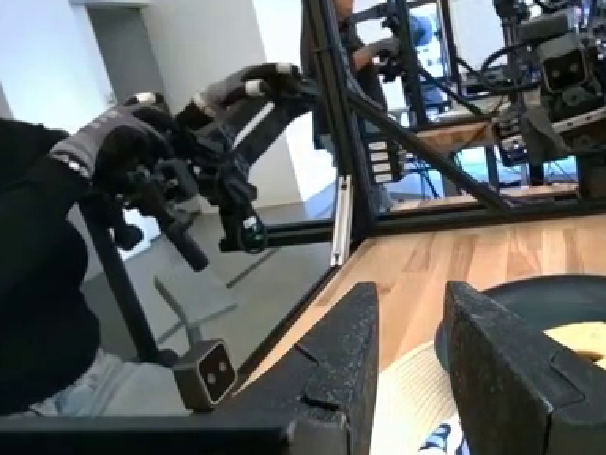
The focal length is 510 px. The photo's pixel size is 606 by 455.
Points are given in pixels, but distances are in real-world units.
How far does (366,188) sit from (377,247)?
0.340 feet

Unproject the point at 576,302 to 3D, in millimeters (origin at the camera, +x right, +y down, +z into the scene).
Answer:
(245, 67, 431)

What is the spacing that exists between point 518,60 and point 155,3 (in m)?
4.625

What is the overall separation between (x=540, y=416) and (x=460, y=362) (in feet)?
0.112

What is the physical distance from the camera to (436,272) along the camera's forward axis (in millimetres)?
627

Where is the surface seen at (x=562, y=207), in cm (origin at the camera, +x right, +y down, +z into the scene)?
(37.2, -2.8, 69.3)

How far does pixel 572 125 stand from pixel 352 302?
1.709 ft

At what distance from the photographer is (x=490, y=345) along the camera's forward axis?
0.078 m

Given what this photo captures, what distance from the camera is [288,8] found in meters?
4.595

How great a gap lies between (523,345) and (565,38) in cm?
54.8

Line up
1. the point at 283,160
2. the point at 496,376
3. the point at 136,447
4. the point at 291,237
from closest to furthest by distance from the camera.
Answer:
the point at 136,447, the point at 496,376, the point at 291,237, the point at 283,160

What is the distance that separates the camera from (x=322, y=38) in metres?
0.765

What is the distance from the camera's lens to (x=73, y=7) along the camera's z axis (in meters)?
4.067

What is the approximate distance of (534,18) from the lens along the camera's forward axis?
56.8 centimetres

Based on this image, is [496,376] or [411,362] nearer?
[496,376]

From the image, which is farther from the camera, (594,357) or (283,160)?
(283,160)

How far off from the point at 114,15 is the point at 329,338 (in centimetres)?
514.1

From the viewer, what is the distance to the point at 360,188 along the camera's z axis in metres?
0.823

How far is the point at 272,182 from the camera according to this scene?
14.486 ft

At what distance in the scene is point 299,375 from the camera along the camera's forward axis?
2.67 inches

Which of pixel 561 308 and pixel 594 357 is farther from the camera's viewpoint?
pixel 561 308

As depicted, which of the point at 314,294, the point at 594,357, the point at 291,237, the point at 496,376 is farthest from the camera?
the point at 291,237

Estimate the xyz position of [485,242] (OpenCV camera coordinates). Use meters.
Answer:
(0.252, 0.021, 0.685)
